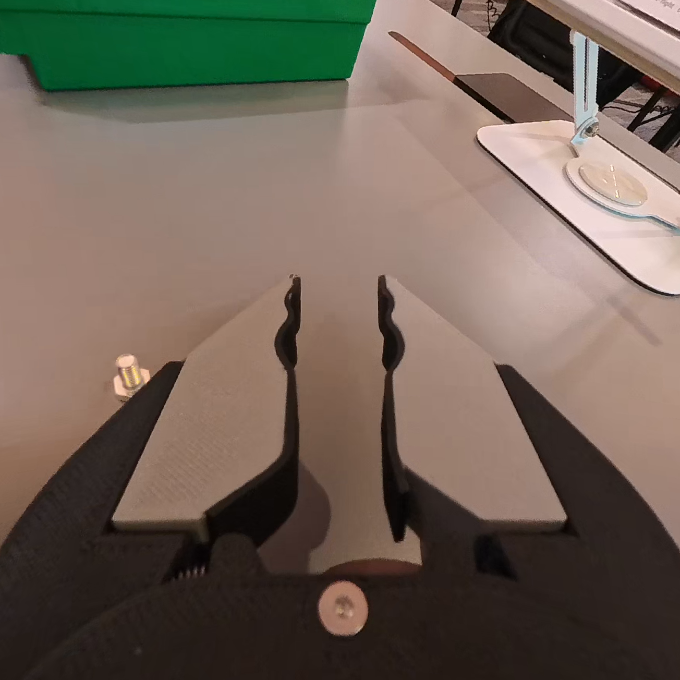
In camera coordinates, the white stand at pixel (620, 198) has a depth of 35.2 centimetres.
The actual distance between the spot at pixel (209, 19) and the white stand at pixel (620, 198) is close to 35.9 centimetres.
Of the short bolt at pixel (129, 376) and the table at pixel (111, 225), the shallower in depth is the short bolt.
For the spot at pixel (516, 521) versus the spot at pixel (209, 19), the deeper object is the spot at pixel (209, 19).
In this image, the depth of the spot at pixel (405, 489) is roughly 7.1 centimetres.
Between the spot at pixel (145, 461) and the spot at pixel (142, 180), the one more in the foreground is the spot at pixel (145, 461).
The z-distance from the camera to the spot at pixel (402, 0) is 61.3 centimetres.
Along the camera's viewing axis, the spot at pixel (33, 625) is 5.3 centimetres out.
